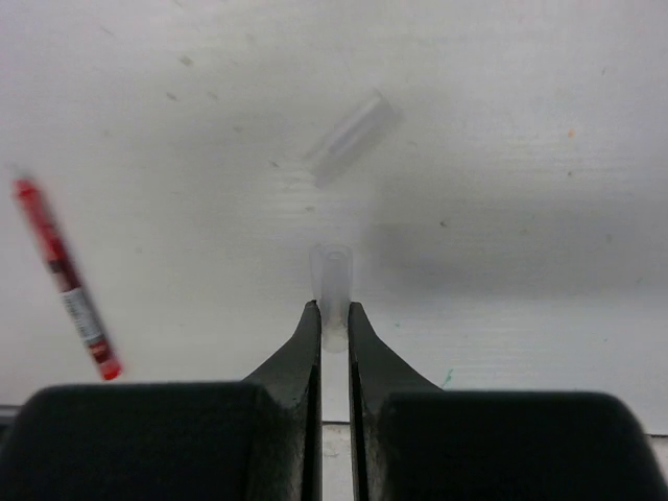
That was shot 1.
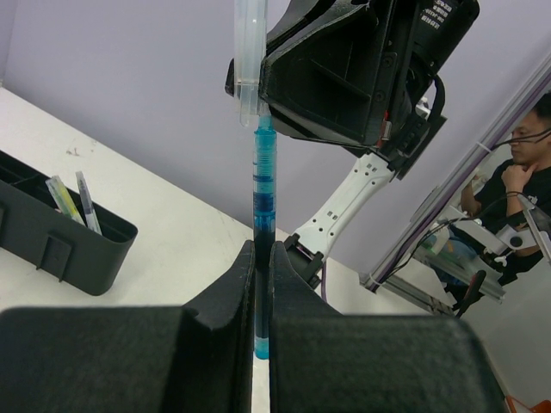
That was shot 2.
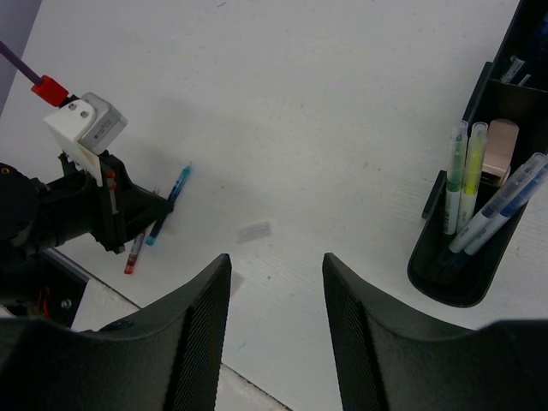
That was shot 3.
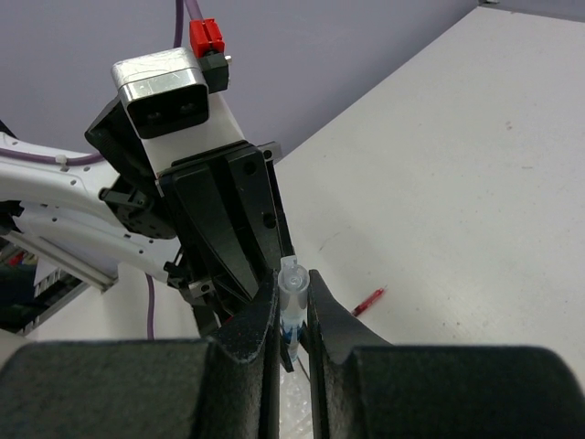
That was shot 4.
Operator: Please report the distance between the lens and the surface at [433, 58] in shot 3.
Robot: About 337 mm
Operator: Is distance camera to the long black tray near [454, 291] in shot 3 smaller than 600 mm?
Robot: Yep
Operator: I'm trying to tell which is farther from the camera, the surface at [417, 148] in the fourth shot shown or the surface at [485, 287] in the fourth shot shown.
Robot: The surface at [417, 148] in the fourth shot shown
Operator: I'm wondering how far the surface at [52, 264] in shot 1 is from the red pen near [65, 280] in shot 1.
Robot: About 10 mm
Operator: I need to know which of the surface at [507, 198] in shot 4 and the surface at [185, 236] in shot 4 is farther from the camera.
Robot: The surface at [507, 198] in shot 4
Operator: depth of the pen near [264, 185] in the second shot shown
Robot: About 131 mm
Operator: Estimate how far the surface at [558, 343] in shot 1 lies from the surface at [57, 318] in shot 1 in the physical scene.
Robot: About 261 mm
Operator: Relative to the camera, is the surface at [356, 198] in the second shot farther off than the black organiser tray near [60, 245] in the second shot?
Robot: Yep
